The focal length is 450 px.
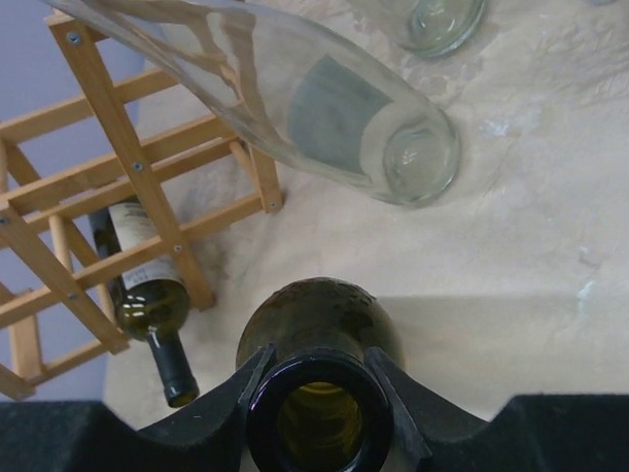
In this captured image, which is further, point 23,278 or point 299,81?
point 23,278

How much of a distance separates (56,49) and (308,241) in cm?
58.4

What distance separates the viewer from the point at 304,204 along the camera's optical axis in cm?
45.1

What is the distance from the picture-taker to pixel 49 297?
0.416 metres

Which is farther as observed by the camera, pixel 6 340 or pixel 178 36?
pixel 6 340

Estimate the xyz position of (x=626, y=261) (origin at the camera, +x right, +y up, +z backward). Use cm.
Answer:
(18.2, -1.5, -25.3)

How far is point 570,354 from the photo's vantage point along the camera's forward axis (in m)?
0.265

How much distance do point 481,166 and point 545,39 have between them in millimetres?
96

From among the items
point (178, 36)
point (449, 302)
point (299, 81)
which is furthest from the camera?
point (449, 302)

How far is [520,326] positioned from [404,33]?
248mm

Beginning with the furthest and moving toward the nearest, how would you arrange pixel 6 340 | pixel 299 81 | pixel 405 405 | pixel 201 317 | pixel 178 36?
1. pixel 6 340
2. pixel 201 317
3. pixel 299 81
4. pixel 178 36
5. pixel 405 405

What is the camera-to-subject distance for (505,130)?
1.040 feet

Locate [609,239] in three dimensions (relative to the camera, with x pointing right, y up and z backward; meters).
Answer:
(0.177, -0.002, -0.260)

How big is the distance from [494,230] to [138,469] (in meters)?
0.314

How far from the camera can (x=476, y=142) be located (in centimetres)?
33.2

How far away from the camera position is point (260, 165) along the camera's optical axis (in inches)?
16.55

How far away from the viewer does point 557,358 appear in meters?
0.270

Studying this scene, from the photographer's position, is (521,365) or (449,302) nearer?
(521,365)

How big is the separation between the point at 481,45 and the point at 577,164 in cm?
12.5

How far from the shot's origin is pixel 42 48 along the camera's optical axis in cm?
71.3

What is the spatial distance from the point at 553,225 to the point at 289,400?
0.252m

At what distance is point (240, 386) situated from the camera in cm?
9.4

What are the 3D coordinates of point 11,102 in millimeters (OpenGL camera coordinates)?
(-452, 199, -679)
